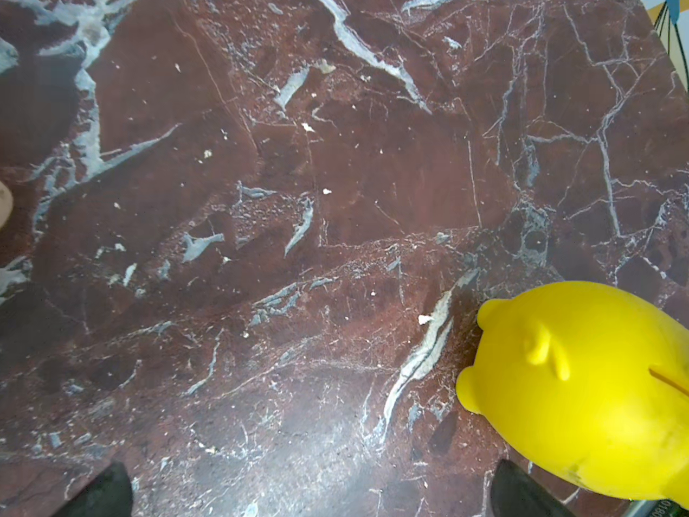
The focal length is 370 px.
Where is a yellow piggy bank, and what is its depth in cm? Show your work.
Pixel: (609, 394)
Endpoints: (598, 492), (656, 307)
Size in pixels = sqrt((656 - 598)**2 + (492 - 307)**2) = 194 px
True size ~ 8.7 cm
Distance = focal length * true size / size in pixels = 370 * 8.7 / 194 = 16.6 cm
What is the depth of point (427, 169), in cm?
25.6
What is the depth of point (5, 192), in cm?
15.1
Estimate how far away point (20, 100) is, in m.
0.192
